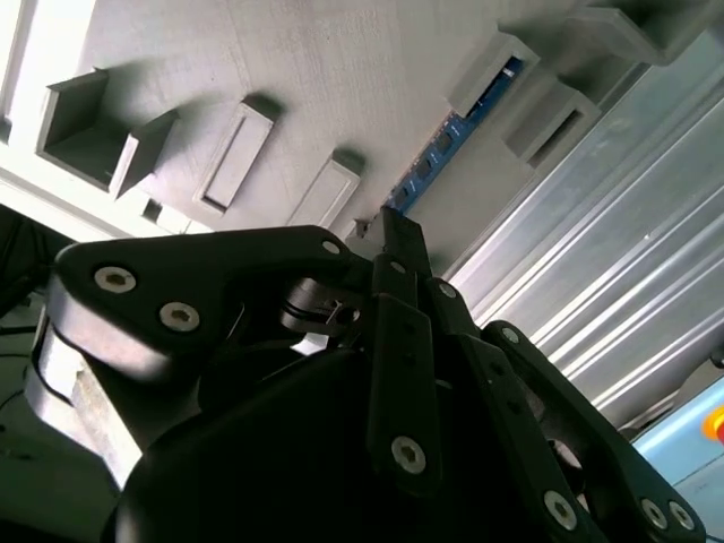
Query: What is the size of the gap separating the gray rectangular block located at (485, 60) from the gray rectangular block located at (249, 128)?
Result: about 77mm
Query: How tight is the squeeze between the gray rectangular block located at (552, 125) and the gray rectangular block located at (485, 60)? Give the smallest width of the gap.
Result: about 20mm
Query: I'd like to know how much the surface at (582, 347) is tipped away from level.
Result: about 1 degree
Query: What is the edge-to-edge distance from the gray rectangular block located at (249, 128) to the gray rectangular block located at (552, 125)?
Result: about 106mm
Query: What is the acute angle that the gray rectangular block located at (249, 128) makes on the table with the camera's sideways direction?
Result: about 56 degrees
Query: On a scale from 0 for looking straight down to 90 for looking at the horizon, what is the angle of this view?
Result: about 33 degrees
